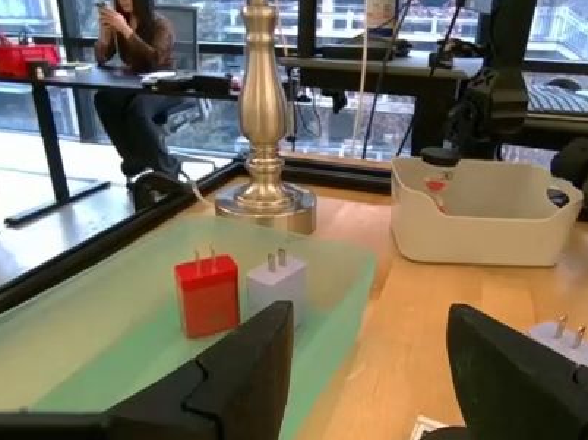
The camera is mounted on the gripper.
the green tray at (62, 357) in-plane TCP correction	left 200 millimeters, down 140 millimeters
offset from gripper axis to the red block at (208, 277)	left 102 millimeters, down 98 millimeters
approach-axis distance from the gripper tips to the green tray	193 millimeters
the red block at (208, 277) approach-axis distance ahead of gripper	241 millimeters
